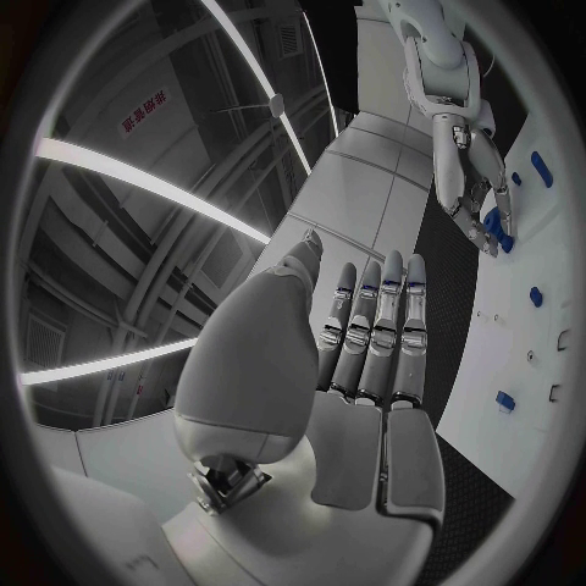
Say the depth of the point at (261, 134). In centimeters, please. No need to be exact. around 224 cm
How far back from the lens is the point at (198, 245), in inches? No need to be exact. around 92 in
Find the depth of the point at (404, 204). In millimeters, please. around 1327 mm
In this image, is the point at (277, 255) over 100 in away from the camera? no
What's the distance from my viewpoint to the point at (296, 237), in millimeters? around 1417 mm
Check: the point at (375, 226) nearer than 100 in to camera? yes
